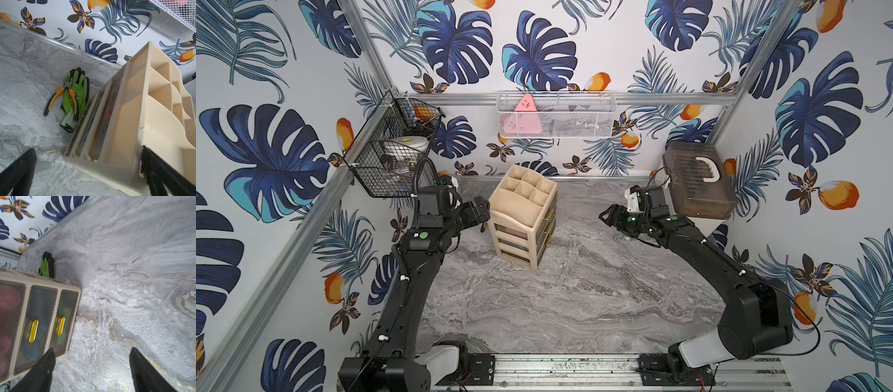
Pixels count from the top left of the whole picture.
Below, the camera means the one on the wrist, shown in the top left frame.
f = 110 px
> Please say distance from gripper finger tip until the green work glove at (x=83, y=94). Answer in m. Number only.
0.325
